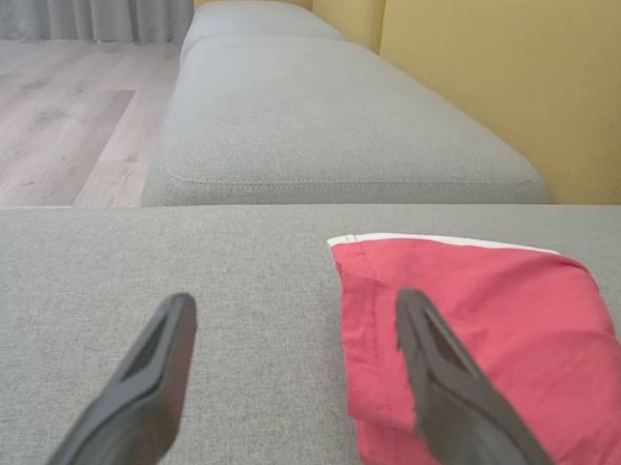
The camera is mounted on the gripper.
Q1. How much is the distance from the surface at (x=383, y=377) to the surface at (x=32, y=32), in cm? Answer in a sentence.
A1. A string stretched from the surface at (x=383, y=377) to the surface at (x=32, y=32) would measure 397.1 centimeters.

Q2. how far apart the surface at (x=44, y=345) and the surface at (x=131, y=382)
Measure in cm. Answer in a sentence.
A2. Taking depth into account, the surface at (x=44, y=345) and the surface at (x=131, y=382) are 25.1 centimeters apart.

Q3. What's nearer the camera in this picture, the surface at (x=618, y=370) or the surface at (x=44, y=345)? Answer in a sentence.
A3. From the camera's viewpoint, the closer of the surface at (x=618, y=370) and the surface at (x=44, y=345) is the surface at (x=618, y=370).

